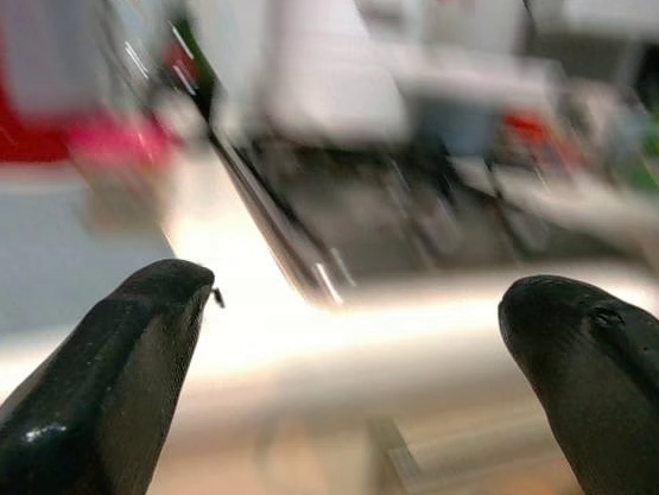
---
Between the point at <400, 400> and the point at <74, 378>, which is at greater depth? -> The point at <400, 400>
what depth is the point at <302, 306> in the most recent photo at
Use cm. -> 23.6 cm
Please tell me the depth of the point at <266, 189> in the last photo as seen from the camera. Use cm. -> 39.1 cm
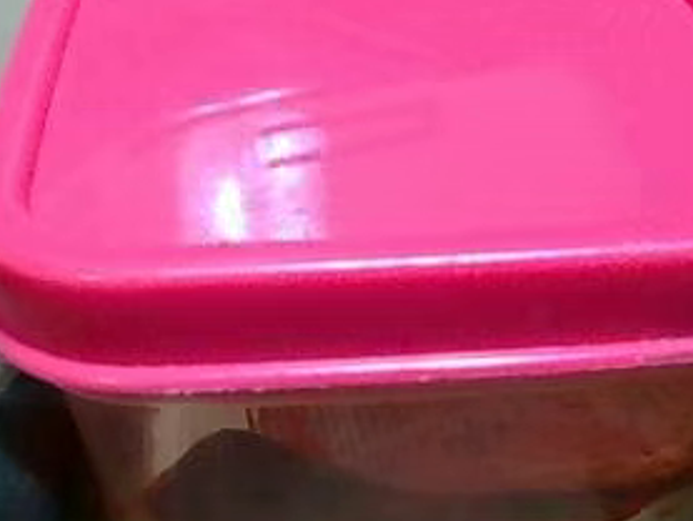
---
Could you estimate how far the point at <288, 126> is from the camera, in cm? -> 7.5 cm
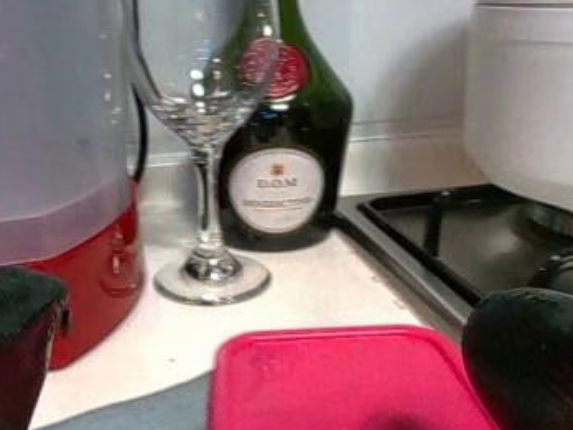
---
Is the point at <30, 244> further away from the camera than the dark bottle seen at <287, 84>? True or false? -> False
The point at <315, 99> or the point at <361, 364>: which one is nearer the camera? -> The point at <361, 364>
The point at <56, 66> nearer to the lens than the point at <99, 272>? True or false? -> True
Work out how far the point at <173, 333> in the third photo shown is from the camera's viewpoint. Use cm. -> 30.2 cm
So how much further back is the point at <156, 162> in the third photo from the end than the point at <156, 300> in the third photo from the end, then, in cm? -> 23.7 cm
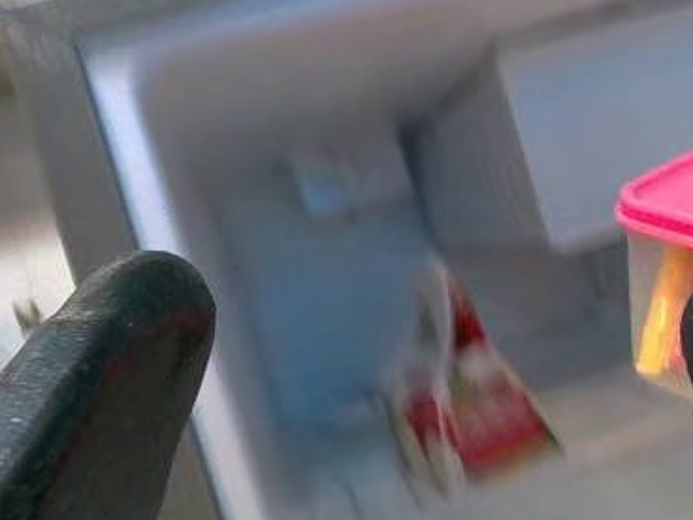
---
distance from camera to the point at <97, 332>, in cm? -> 7.4 cm
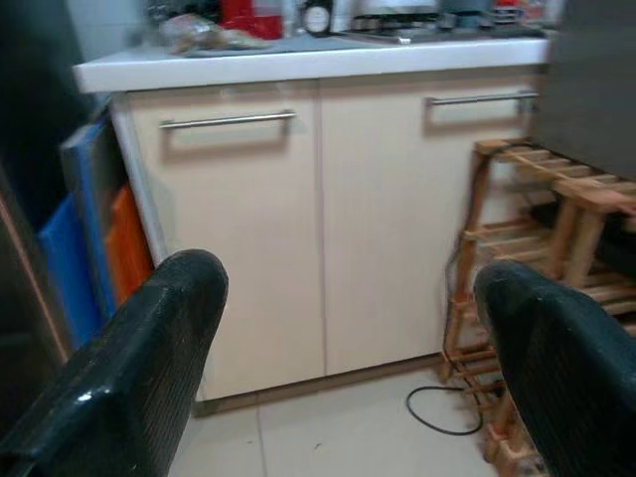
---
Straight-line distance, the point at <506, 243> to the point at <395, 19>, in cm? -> 53.9 cm
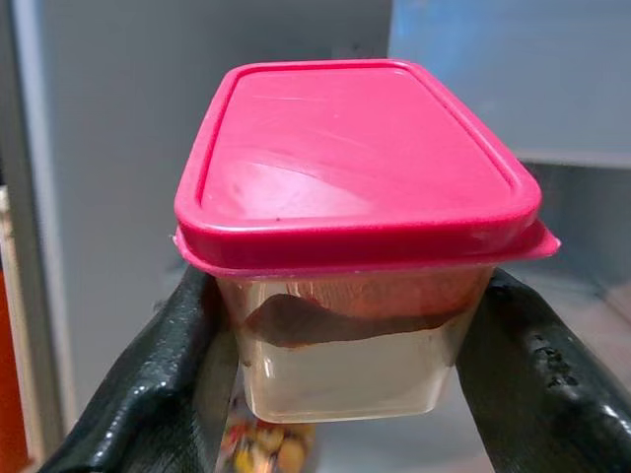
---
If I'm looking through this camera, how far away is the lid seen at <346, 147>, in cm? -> 8.3 cm
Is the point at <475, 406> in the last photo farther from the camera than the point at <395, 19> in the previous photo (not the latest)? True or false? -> False
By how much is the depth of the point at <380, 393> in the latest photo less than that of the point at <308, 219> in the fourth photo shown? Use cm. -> 45.9 cm
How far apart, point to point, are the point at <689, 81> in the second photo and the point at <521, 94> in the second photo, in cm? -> 1.3 cm
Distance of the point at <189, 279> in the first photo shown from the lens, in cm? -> 8.5 cm
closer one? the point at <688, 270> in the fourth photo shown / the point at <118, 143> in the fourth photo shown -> The point at <688, 270> in the fourth photo shown
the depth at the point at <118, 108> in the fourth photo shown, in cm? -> 24.5 cm
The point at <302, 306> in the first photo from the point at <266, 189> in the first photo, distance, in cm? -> 17.7 cm
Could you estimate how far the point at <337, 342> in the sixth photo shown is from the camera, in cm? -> 8.2 cm
